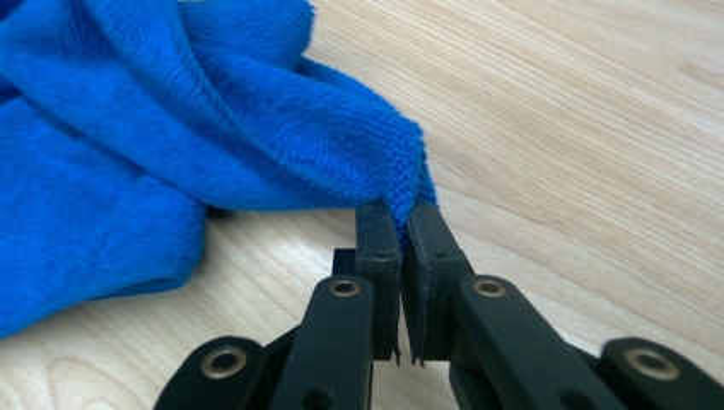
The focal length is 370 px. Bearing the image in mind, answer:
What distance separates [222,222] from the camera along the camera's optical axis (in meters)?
0.135

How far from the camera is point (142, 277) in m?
0.096

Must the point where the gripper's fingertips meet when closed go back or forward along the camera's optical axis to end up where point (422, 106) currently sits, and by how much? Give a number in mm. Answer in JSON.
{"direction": "forward", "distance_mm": 38}

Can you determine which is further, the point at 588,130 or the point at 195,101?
the point at 588,130

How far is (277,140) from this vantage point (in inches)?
4.61

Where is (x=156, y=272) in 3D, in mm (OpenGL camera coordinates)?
(-54, -18, -97)

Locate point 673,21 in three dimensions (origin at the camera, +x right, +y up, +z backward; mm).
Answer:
(133, 78, -158)

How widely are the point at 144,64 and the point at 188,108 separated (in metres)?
0.018

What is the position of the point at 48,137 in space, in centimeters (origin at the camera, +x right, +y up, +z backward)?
(-11.8, 2.5, -13.9)

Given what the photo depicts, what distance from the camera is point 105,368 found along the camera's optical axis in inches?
4.64

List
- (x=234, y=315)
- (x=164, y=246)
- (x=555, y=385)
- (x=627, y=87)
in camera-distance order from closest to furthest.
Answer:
(x=555, y=385) < (x=164, y=246) < (x=234, y=315) < (x=627, y=87)

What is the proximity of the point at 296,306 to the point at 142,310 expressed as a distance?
53mm

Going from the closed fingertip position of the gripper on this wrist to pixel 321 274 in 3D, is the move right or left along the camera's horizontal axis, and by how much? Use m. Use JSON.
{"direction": "left", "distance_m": 0.022}

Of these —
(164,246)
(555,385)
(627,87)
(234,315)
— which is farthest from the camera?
(627,87)

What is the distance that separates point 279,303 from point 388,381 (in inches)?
1.66

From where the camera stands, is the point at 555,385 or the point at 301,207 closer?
the point at 555,385

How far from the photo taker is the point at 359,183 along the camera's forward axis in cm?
10.7

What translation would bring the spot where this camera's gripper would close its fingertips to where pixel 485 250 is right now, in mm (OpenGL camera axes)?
(33, -9, -12)

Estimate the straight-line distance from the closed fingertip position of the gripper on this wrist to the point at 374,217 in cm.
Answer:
2.1

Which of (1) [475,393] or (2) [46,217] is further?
(2) [46,217]

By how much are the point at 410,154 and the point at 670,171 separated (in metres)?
0.101

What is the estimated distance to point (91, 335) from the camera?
4.83 inches

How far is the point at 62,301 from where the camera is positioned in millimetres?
98

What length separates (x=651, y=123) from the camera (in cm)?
13.8

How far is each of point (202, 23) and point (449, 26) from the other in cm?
10.5

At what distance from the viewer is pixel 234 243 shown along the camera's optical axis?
132 mm

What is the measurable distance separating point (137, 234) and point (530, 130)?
5.46 inches
